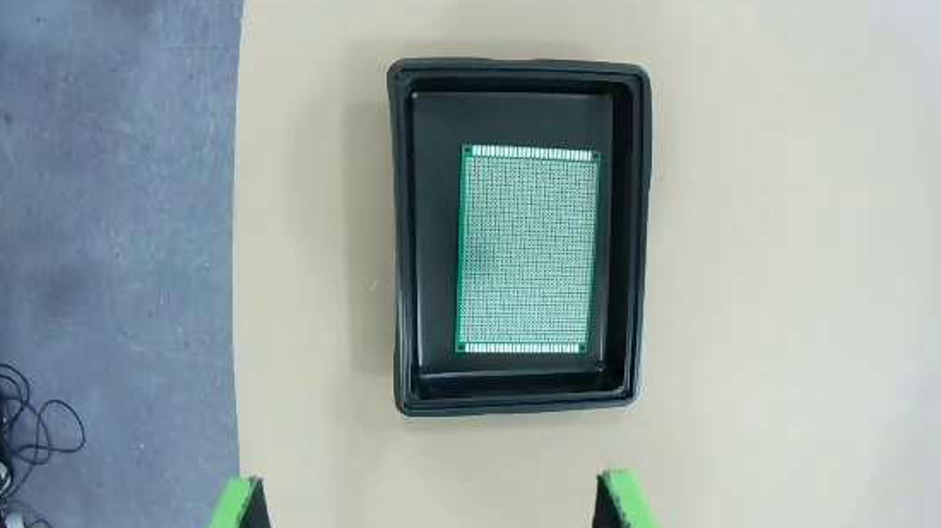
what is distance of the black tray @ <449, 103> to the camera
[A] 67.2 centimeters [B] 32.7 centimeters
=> [B] 32.7 centimeters
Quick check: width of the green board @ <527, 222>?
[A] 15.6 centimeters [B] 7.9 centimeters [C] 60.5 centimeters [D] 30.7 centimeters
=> [B] 7.9 centimeters
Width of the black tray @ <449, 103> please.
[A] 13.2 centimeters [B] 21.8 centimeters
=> [A] 13.2 centimeters
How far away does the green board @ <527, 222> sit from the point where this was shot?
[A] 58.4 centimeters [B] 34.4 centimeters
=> [B] 34.4 centimeters
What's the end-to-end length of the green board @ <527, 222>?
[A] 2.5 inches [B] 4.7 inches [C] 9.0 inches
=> [B] 4.7 inches
